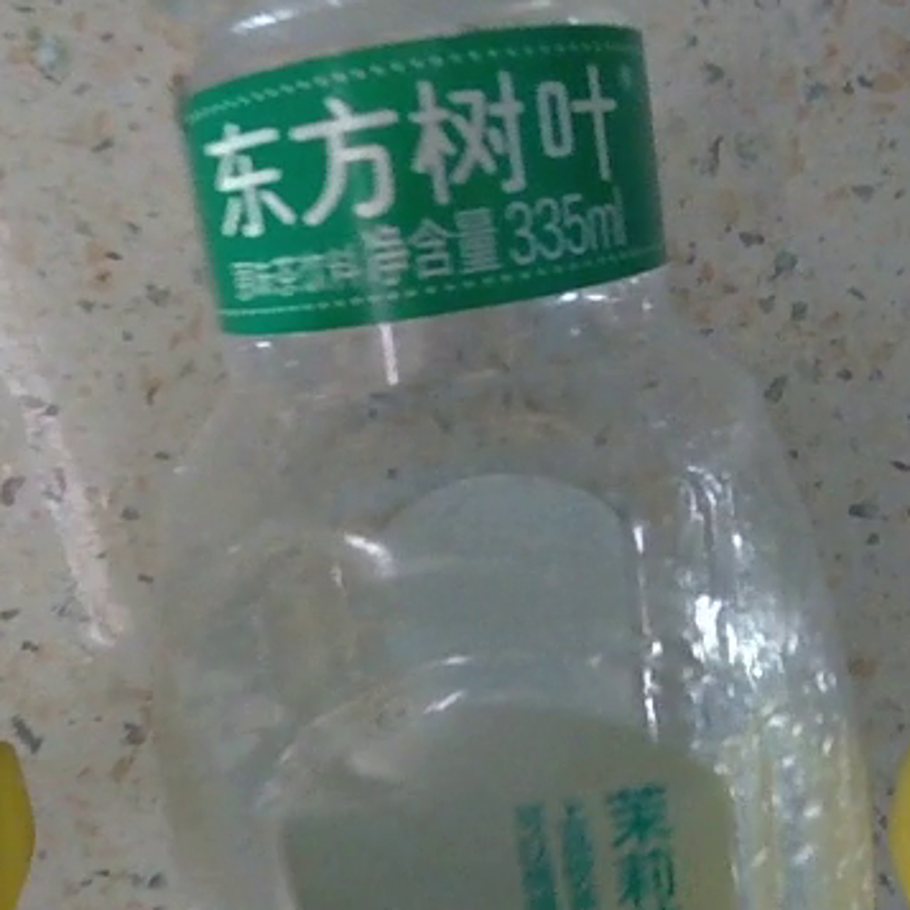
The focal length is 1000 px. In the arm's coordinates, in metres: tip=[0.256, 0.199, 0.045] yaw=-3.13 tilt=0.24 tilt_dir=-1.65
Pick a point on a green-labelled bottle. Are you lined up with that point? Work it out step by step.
Green-labelled bottle: at (439, 383)
Where the gripper would land: (457, 788)
Error right in the picture ≈ -0.002 m
Error up in the picture ≈ 0.041 m
Picture right, in the arm's axes = (cos(yaw), sin(yaw)) = (cos(-3.13), sin(-3.13)) = (-1.000, -0.012)
Picture up, in the arm's axes = (-sin(yaw), cos(yaw)) = (0.012, -1.000)
Move = error right × picture right + error up × picture up = -0.002 × (-1.000, -0.012) + 0.041 × (0.012, -1.000) = (0.002, -0.041) m
Goal = tip + move = (0.256, 0.199) + (0.002, -0.041) = (0.258, 0.158) m
Distance to move = √(0.002² + (-0.041)²) = 0.041 m
Lined up (within 0.02 m)? 0.041 ≥ 0.02, so no
